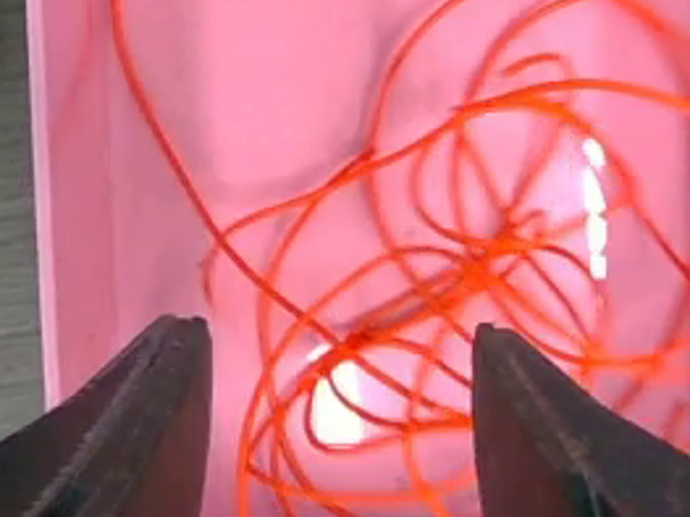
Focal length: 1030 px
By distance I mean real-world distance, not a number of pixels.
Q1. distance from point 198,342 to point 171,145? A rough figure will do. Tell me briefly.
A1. ~108 mm

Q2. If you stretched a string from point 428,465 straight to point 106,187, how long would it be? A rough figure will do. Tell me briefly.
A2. Estimated: 103 mm.

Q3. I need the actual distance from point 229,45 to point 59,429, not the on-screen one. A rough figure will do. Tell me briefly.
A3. Around 152 mm, point to point.

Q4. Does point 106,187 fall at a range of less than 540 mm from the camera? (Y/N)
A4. Y

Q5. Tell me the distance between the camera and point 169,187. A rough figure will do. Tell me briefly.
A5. The depth is 240 mm.

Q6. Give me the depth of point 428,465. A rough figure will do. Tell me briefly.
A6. It's roughly 256 mm from the lens.

